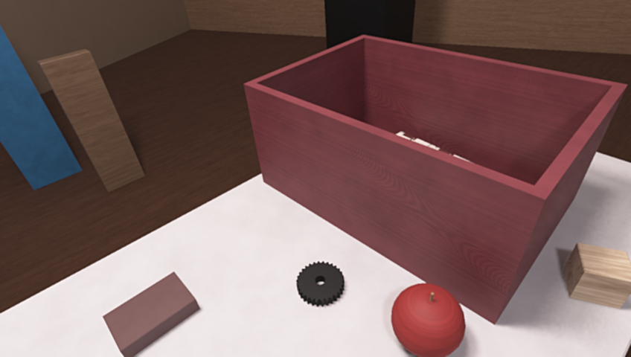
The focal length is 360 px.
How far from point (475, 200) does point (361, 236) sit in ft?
0.596

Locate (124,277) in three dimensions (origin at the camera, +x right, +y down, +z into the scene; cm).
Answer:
(-24.2, 12.5, 46.0)

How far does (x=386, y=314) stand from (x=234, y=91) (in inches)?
98.11

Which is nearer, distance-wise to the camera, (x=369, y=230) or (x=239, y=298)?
(x=239, y=298)

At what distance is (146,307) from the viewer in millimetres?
398

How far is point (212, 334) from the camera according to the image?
15.32 inches

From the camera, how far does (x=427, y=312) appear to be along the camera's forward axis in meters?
0.324

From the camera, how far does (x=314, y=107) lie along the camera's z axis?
1.389 feet

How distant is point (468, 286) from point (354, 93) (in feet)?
1.320

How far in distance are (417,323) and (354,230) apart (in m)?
0.169

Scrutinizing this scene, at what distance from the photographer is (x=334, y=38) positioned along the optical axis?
2.171 m

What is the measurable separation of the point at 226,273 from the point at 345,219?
16.5 cm

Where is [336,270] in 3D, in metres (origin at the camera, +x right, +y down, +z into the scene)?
(0.025, 0.109, 0.431)

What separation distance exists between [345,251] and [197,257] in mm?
194

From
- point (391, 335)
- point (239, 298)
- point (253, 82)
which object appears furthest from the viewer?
point (253, 82)

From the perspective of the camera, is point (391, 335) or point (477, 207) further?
point (391, 335)

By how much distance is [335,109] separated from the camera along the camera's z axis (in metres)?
0.642

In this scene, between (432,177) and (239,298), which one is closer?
(432,177)

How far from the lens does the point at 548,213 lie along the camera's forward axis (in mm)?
330

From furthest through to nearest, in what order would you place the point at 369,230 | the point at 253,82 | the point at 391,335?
the point at 253,82
the point at 369,230
the point at 391,335

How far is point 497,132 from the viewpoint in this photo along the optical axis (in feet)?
1.758

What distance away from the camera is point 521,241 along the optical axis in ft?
0.999

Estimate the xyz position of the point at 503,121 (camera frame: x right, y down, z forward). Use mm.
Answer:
(269, -82, 522)
